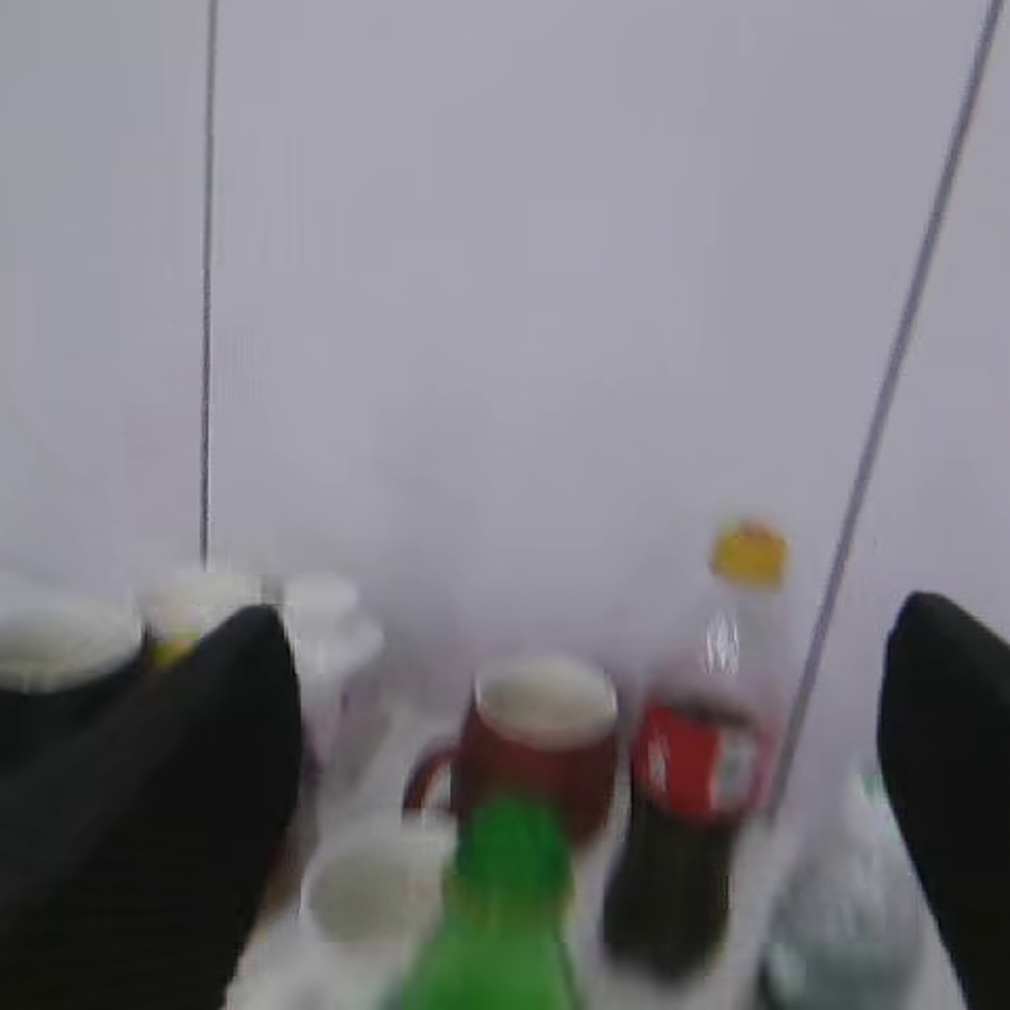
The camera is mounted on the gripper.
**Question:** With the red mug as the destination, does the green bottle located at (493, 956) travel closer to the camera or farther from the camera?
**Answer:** farther

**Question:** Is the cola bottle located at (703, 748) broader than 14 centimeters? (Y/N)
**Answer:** N

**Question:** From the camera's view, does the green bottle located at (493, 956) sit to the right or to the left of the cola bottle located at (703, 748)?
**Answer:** left

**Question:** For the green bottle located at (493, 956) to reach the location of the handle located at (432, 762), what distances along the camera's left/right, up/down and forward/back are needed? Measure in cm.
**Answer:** left 5.6, up 0.3, forward 20.8

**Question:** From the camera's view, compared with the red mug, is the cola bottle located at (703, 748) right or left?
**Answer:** right

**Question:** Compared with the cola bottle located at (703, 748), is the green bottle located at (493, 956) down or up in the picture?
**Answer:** down

